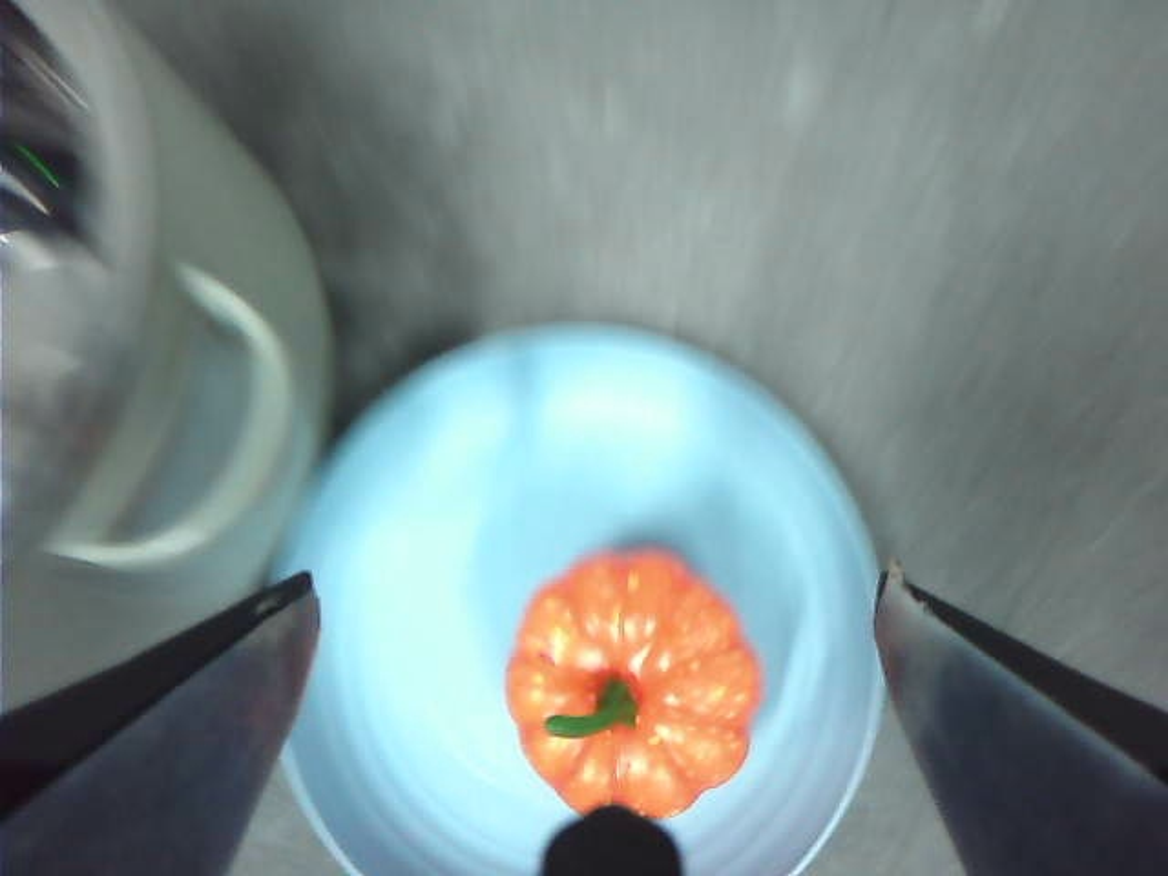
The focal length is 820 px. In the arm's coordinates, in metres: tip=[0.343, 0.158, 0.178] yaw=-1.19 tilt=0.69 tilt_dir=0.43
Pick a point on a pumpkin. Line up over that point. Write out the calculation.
Pumpkin: at (630, 701)
Going straight down, the gripper lands at: (608, 643)
Gap right in the picture ~ 0.007 m
Gap up in the picture ~ -0.016 m
Picture right, in the arm's axes = (cos(yaw), sin(yaw)) = (cos(-1.19), sin(-1.19)) = (0.372, -0.928)
Picture up, in the arm's axes = (-sin(yaw), cos(yaw)) = (0.928, 0.372)
Move = gap right * picture right + gap up * picture up = 0.007 * (0.372, -0.928) + (-0.016) * (0.928, 0.372) = (-0.012, -0.012) m
Target = tip + move = (0.343, 0.158) + (-0.012, -0.012) = (0.331, 0.146) m
Length of the move = sqrt((-0.012)**2 + (-0.012)**2) = 0.017 m
Already lined up (within 0.02 m)? 0.017 < 0.02, so yes
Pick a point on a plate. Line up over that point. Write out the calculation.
Plate: at (422, 604)
Going straight down, the gripper lands at: (608, 643)
Gap right in the picture ~ -0.067 m
Gap up in the picture ~ 0.016 m
Picture right, in the arm's axes = (cos(yaw), sin(yaw)) = (cos(-1.19), sin(-1.19)) = (0.372, -0.928)
Picture up, in the arm's axes = (-sin(yaw), cos(yaw)) = (0.928, 0.372)
Move = gap right * picture right + gap up * picture up = -0.067 * (0.372, -0.928) + 0.016 * (0.928, 0.372) = (-0.010, 0.068) m
Target = tip + move = (0.343, 0.158) + (-0.010, 0.068) = (0.333, 0.226) m
Length of the move = sqrt((-0.010)**2 + 0.068**2) = 0.069 m
Already lined up (within 0.02 m)? 0.069 >= 0.02, so no
